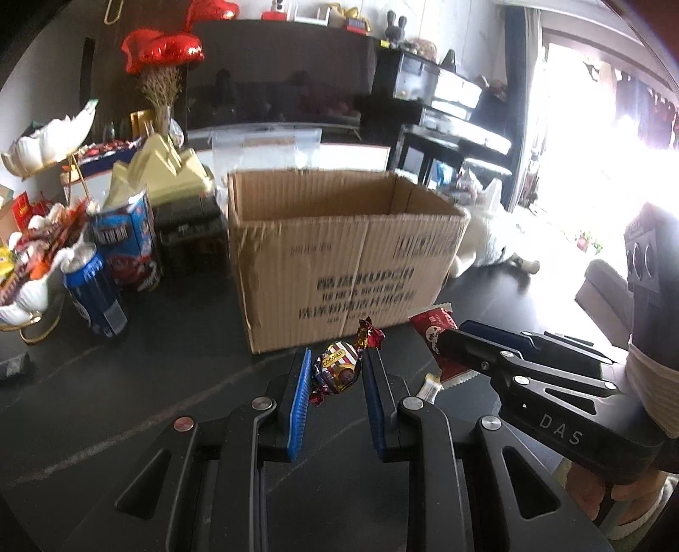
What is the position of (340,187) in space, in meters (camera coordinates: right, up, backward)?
(0.005, 0.135, -0.328)

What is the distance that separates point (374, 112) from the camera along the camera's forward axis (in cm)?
153.2

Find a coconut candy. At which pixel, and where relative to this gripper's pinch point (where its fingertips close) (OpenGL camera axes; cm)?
(340, 370), offset (0.2, -0.3, 1.3)

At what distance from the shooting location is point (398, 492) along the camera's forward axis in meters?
0.178

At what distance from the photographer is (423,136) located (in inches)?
67.62

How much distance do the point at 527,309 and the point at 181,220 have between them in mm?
607

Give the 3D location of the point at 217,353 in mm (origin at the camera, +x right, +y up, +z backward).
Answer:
(-133, -72, -263)

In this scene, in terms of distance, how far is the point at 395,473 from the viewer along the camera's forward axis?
192 mm

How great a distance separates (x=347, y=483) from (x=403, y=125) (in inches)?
67.88

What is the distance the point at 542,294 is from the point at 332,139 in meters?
1.399

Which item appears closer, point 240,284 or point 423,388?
point 240,284

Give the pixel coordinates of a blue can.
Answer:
(96, 293)

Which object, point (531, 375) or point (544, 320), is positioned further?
point (544, 320)

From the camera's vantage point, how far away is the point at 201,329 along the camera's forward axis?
28.2 centimetres

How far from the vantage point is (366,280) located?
0.812 ft

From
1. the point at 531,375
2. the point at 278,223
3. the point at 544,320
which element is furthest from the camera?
the point at 544,320

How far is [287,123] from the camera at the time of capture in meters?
1.385

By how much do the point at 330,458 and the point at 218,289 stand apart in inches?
10.08

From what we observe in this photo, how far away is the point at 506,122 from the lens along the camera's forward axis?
1639mm
